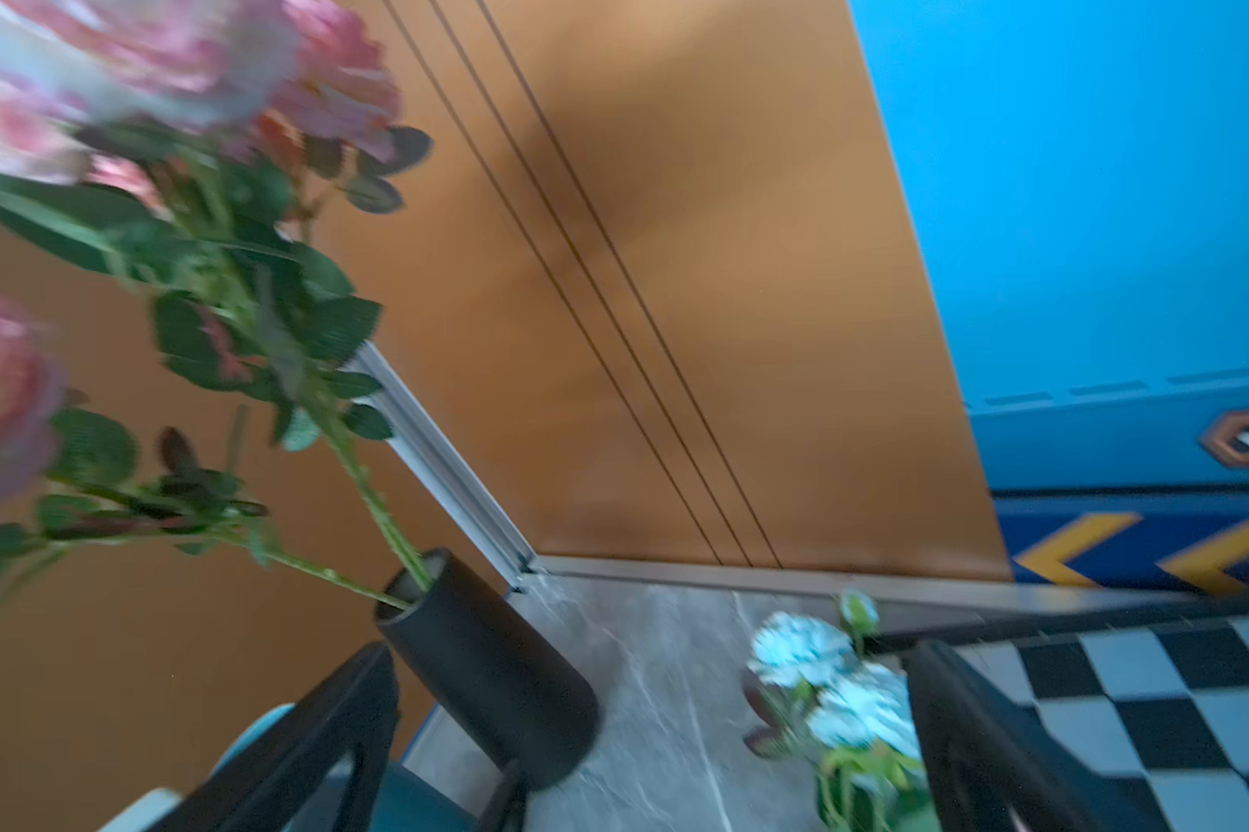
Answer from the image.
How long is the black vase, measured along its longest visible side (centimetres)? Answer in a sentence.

In the real world, the longest dimension of the black vase is about 21.8cm.

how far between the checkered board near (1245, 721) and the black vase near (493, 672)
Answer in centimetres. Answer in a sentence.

Between the checkered board near (1245, 721) and the black vase near (493, 672), the distance is 45.3cm.

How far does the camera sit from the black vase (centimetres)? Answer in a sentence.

Measured from the camera, the black vase is 41.3cm away.

